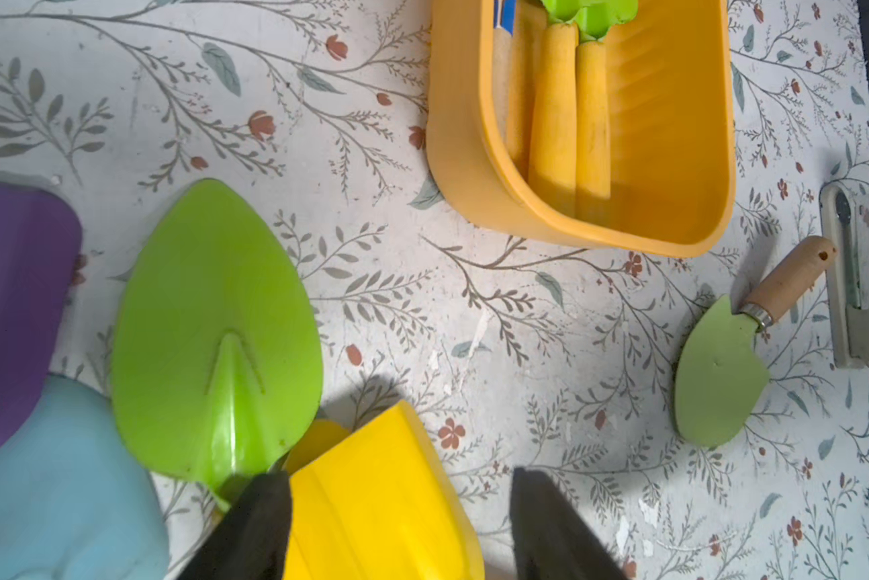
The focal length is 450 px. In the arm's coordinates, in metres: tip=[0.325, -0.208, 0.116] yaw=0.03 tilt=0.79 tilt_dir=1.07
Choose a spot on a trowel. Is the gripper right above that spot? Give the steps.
Trowel: at (720, 374)
Where the gripper would land: (294, 426)
Gap right in the image ≈ 0.290 m
Gap up in the image ≈ 0.005 m
Image right, in the arm's axes = (cos(yaw), sin(yaw)) = (cos(0.03), sin(0.03)) = (1.000, 0.030)
Image up, in the arm's axes = (-sin(yaw), cos(yaw)) = (-0.030, 1.000)
Move = gap right * image right + gap up * image up = 0.290 * (1.000, 0.030) + 0.005 * (-0.030, 1.000) = (0.290, 0.014) m
Goal = tip + move = (0.325, -0.208) + (0.290, 0.014) = (0.615, -0.194) m
Length of the move = sqrt(0.290^2 + 0.014^2) = 0.290 m
Lined up (within 0.02 m)? 0.290 >= 0.02, so no
